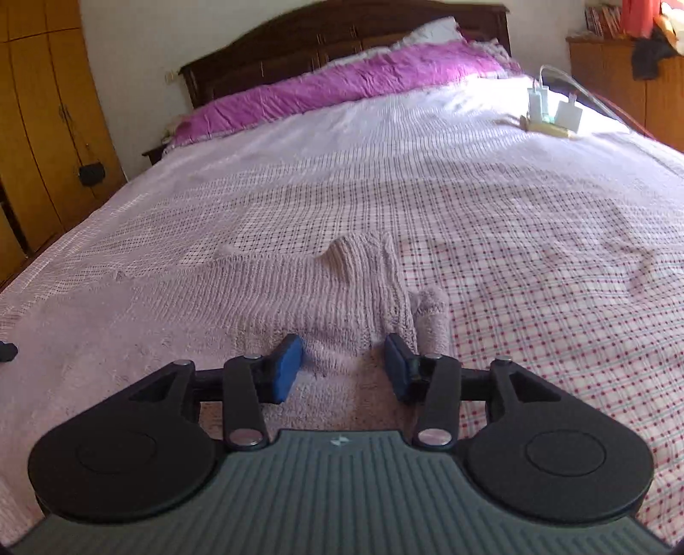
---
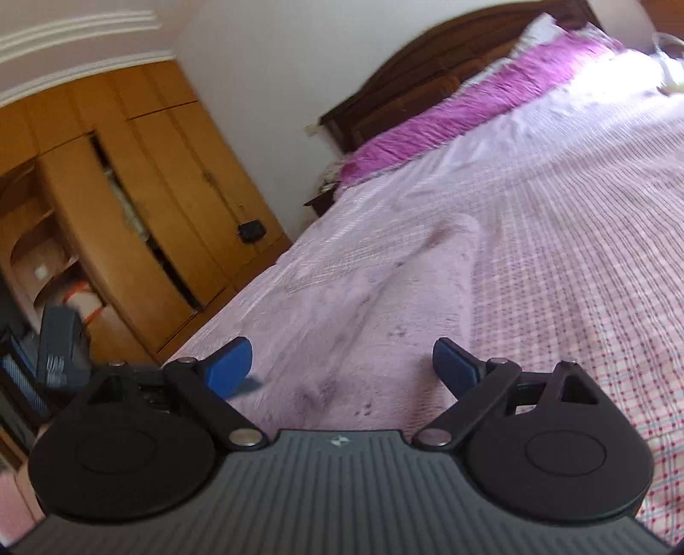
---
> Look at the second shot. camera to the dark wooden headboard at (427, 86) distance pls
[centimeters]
about 176.4 cm
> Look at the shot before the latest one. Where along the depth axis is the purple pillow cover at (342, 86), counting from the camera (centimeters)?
about 126.0 cm
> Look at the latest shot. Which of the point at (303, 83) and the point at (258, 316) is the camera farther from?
the point at (303, 83)
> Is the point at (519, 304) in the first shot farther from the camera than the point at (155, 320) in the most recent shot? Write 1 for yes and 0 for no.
0
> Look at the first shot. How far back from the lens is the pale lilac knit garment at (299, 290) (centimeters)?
about 21.3 cm
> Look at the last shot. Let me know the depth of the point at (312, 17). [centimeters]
about 182.6 cm
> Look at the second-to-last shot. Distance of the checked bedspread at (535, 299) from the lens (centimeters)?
about 16.8 cm
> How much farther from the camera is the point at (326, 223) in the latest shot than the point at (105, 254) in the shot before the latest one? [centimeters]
76.4 cm
